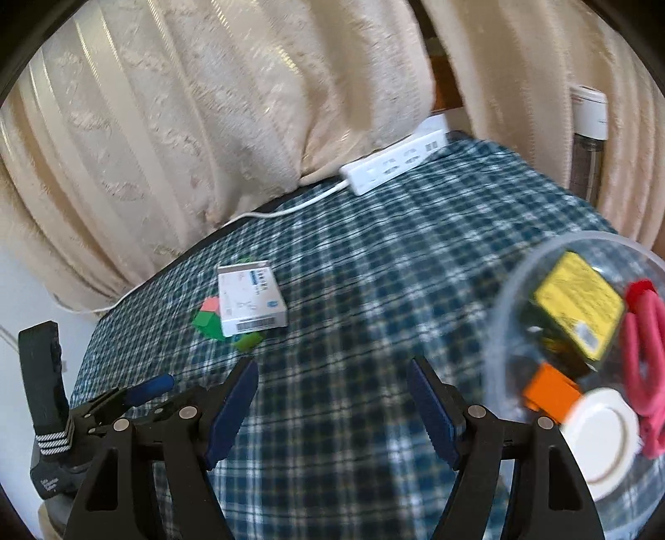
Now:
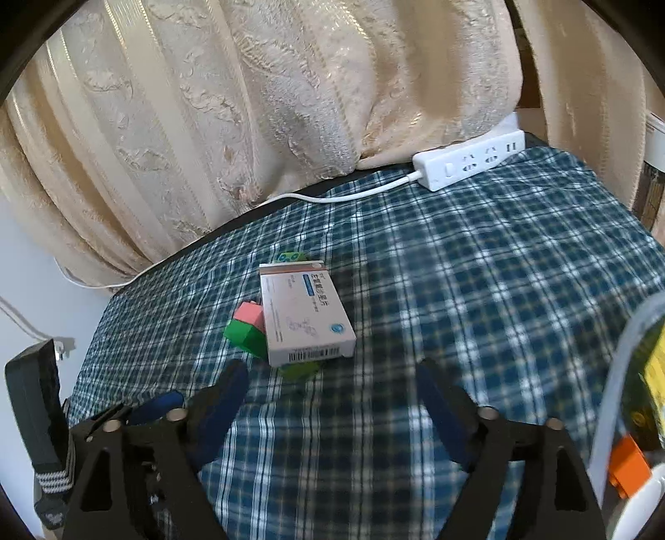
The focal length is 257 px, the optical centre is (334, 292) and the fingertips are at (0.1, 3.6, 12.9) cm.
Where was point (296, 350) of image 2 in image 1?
[241, 321]
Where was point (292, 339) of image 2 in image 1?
[239, 313]
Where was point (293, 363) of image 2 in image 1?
[241, 334]
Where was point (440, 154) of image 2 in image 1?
[363, 163]
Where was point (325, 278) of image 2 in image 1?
[267, 272]
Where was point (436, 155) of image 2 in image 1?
[359, 164]
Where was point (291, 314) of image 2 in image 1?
[239, 297]
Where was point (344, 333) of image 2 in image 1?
[278, 307]
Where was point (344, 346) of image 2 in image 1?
[278, 316]
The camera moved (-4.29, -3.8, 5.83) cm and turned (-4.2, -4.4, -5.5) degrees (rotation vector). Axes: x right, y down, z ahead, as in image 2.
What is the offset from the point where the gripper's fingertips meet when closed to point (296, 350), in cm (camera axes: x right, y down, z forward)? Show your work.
Same point in image 1: (241, 321)
Lens distortion: small
With the camera's turn undone = (241, 321) rotated by (4.2, 4.4, 5.5) degrees = (262, 294)
Disparity in y = 294 - 350 = -56 px
Pixels from centre = 294 - 292 = 2 px
Depth = (focal length * move down - pixels from centre * move ahead) / disparity = (257 * (-3.8) - 2 * 5.83) / (-56) = (-976.6 - 11.66) / (-56) = -988.26 / (-56) = 17.6 cm
Right of the camera = (x - centre x) * depth / focal length = (296 - 334) * 17.6 / 257 = -2.6 cm
Down from the camera = (y - centre y) * depth / focal length = (350 - 292) * 17.6 / 257 = 4.0 cm
From the fingertips = (right, down, depth) - fingertips = (-2.6, 4.0, 17.6) - (0.1, 3.6, 12.9) = (-2.7, 0.4, 4.7) cm
Would the fingertips close on that exact spot? no
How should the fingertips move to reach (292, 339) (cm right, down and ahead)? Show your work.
Same point in image 1: (239, 313)
Lens distortion: small
With the camera's turn undone = (239, 313) rotated by (4.2, 4.4, 5.5) degrees = (260, 286)
Disparity in y = 286 - 339 = -53 px
Pixels from centre = 286 - 292 = -6 px
Depth = (focal length * move down - pixels from centre * move ahead) / disparity = (257 * (-3.8) - (-6) * 5.83) / (-53) = (-976.6 - (-34.98)) / (-53) = -941.62 / (-53) = 17.8 cm
Right of the camera = (x - centre x) * depth / focal length = (292 - 334) * 17.8 / 257 = -2.9 cm
Down from the camera = (y - centre y) * depth / focal length = (339 - 292) * 17.8 / 257 = 3.3 cm
From the fingertips = (right, down, depth) - fingertips = (-2.9, 3.3, 17.8) - (0.1, 3.6, 12.9) = (-3.0, -0.3, 4.9) cm
Would the fingertips close on that exact spot? no
